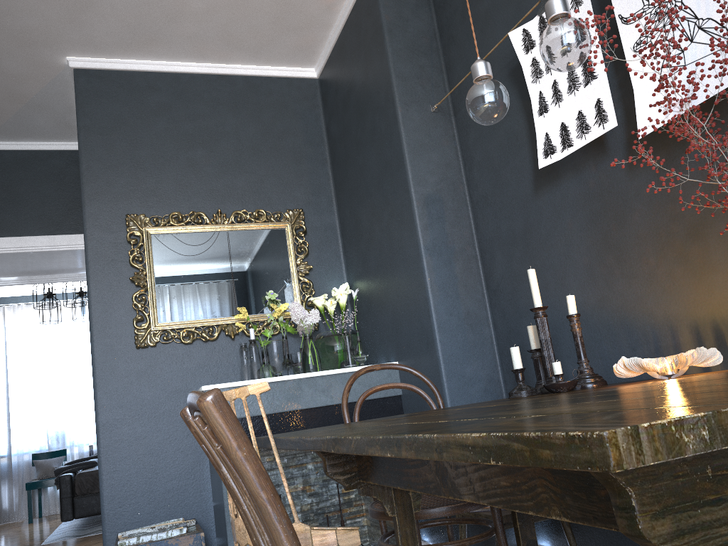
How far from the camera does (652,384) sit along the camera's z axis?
132cm

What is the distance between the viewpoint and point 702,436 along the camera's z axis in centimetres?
49

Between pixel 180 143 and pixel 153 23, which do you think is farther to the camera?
pixel 180 143

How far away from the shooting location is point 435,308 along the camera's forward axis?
2877 mm

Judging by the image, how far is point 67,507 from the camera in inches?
224

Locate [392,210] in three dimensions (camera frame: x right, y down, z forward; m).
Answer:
(0.14, -0.37, 3.21)

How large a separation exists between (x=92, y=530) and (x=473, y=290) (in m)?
4.85

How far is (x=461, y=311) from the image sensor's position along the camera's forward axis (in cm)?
292

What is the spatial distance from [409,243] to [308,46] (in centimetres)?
167

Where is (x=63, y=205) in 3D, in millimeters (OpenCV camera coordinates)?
(-2193, -569, 4602)

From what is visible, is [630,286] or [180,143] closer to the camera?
[630,286]

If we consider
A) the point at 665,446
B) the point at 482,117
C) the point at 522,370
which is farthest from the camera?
the point at 522,370

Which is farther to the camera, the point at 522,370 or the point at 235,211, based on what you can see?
the point at 235,211

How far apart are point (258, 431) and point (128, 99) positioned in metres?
2.16

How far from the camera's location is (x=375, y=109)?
333 cm

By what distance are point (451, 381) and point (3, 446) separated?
24.5 feet

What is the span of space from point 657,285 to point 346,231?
86.1 inches

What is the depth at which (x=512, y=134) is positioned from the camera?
2.69 metres

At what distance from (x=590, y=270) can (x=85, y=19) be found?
2.90 meters

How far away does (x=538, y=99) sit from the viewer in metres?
2.35

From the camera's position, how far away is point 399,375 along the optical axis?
3271 mm

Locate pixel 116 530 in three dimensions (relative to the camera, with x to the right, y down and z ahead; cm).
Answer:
(-127, 127, 323)

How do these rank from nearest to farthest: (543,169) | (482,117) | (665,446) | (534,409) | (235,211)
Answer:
(665,446), (534,409), (482,117), (543,169), (235,211)
